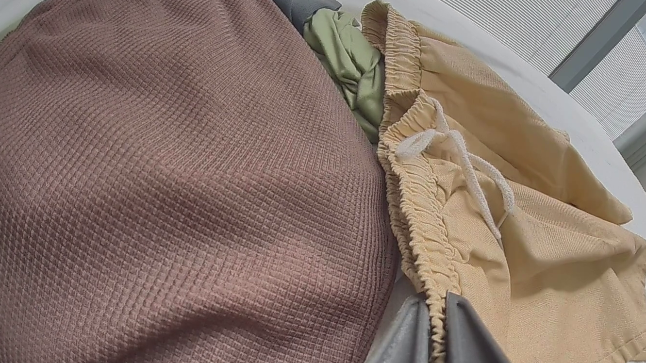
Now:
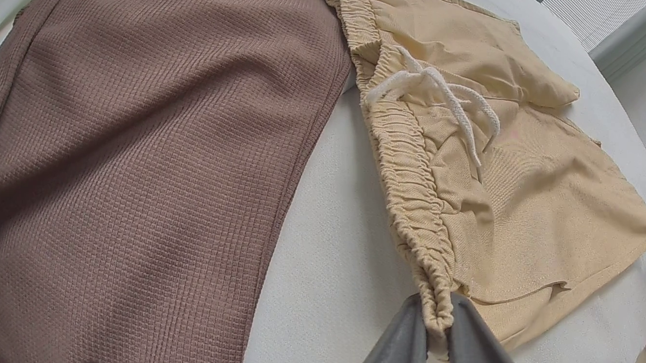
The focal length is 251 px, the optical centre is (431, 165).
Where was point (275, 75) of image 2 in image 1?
[272, 332]
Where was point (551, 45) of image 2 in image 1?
[589, 149]
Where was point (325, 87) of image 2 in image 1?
[359, 328]
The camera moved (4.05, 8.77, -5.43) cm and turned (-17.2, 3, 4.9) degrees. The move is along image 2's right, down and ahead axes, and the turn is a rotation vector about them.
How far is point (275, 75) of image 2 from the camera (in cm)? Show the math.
Match in image 1: (272, 332)
Lens distortion: too large to triangulate
Depth ≈ 12.5 cm
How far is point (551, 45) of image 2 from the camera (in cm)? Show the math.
Match in image 1: (589, 149)
Lens distortion: too large to triangulate
Depth ≈ 66.6 cm
